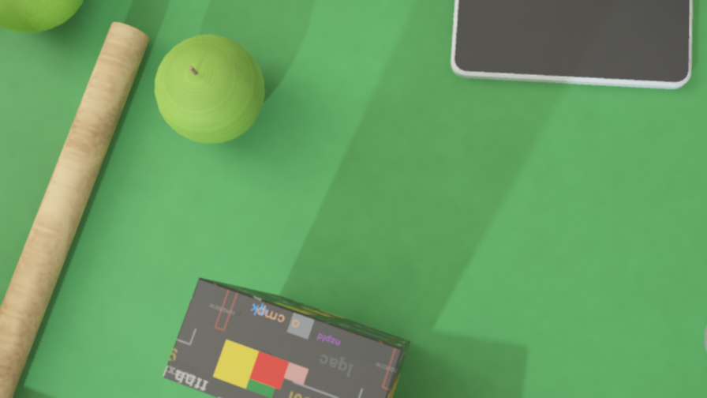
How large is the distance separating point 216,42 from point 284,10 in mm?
73

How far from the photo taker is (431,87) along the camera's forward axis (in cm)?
48.3

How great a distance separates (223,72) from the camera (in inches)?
17.15

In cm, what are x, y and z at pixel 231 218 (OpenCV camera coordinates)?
(-7.7, 1.2, 48.1)

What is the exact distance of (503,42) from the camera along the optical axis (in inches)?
18.71

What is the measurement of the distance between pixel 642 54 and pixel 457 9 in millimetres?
117

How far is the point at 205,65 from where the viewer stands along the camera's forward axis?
0.43m

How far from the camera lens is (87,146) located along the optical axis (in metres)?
0.47

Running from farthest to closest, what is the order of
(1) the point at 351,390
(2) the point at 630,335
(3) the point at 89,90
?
1. (3) the point at 89,90
2. (2) the point at 630,335
3. (1) the point at 351,390

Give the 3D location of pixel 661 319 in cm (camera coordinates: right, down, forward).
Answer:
(18.1, 7.1, 44.7)

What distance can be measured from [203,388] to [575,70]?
30.3 centimetres

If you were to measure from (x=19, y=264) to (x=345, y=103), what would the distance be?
0.22 m

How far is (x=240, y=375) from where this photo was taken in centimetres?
29.3

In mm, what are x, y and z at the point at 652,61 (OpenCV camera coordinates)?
(183, -84, 465)

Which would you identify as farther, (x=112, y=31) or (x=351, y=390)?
(x=112, y=31)

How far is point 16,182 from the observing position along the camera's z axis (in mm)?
498

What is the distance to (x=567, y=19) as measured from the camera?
474mm

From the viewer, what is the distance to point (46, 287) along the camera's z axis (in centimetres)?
46.6

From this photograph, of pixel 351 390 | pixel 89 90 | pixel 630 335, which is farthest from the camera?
pixel 89 90

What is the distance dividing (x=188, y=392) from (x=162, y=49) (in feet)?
0.73

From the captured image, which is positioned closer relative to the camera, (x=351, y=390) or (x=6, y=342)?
(x=351, y=390)

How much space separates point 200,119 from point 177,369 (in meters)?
0.18
